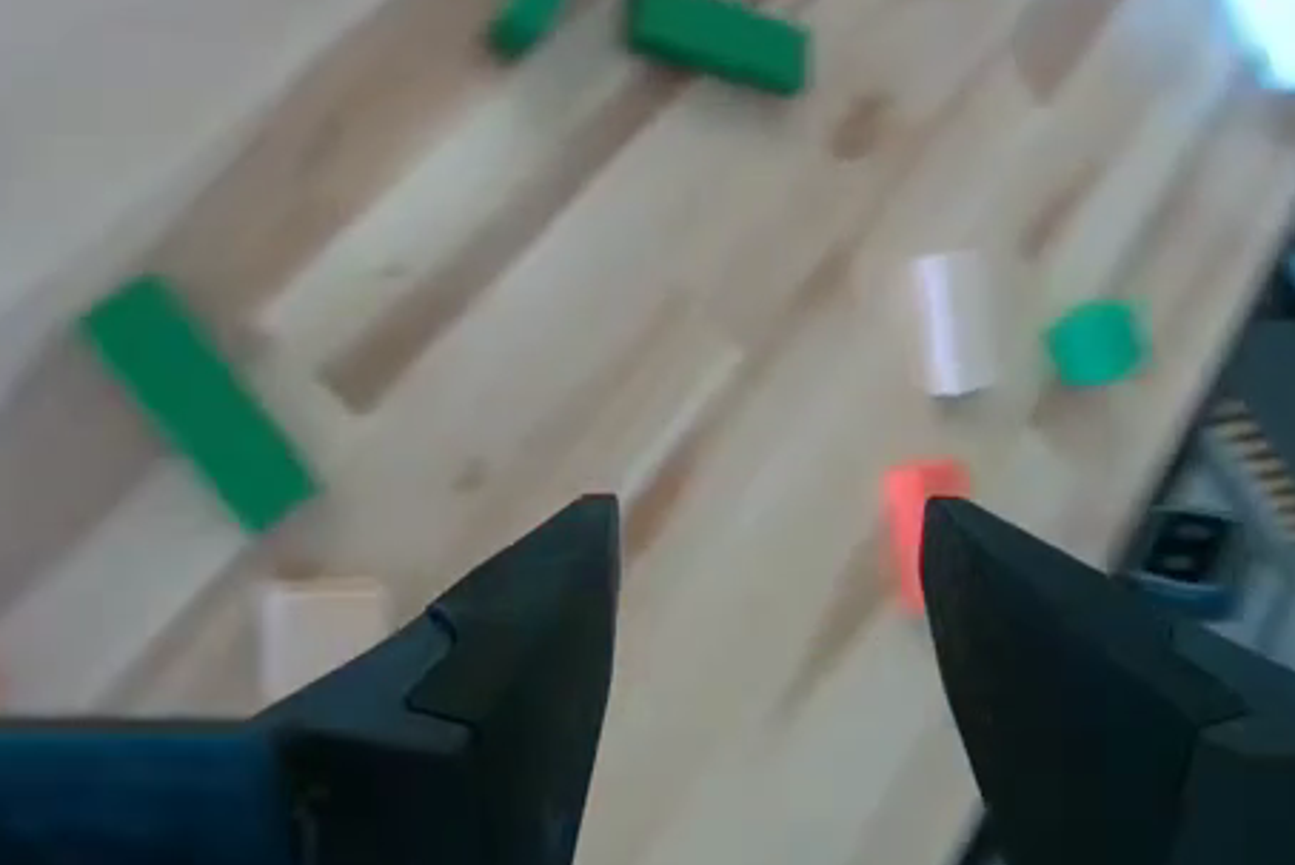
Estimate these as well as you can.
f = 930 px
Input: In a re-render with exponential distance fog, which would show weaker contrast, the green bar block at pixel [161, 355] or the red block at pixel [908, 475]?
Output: the red block
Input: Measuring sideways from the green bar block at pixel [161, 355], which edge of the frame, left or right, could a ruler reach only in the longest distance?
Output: right
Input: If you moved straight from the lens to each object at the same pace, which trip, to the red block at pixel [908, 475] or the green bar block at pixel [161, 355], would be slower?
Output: the red block
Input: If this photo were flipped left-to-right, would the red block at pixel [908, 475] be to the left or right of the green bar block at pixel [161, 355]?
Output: left
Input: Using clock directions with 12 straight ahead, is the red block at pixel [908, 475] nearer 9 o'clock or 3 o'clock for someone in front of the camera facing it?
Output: 9 o'clock
